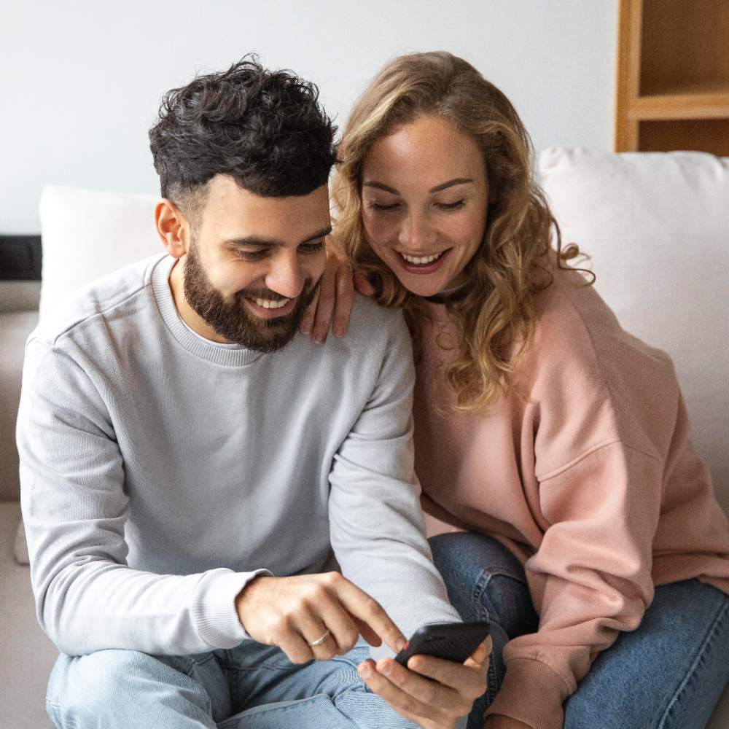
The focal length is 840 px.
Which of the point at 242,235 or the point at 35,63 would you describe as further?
the point at 35,63

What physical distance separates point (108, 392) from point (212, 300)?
0.57 feet

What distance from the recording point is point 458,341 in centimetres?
124

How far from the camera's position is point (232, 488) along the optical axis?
115 cm

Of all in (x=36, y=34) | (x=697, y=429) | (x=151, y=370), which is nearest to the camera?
(x=151, y=370)

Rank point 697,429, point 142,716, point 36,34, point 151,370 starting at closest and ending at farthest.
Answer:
1. point 142,716
2. point 151,370
3. point 697,429
4. point 36,34

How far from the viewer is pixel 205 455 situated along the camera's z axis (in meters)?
1.13

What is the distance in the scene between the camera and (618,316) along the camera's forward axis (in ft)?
5.00

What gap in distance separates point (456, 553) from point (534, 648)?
21 centimetres

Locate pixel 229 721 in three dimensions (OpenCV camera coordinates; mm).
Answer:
(-170, 452, 1060)

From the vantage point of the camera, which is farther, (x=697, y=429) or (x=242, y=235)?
(x=697, y=429)

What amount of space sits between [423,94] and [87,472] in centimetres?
65

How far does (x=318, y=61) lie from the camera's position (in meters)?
1.85

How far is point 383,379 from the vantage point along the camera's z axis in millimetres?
1189

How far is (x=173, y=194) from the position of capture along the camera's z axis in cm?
102

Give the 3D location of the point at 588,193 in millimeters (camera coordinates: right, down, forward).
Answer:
(422, -321, 1572)

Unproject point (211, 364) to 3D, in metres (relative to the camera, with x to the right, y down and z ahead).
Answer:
(-0.20, 0.00, 1.09)

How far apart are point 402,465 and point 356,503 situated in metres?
0.09

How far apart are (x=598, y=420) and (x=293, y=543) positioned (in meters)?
0.47

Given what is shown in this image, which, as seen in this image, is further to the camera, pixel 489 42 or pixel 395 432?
pixel 489 42

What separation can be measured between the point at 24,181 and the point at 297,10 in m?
0.71

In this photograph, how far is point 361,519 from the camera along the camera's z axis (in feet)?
3.77

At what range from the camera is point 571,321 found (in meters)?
1.19
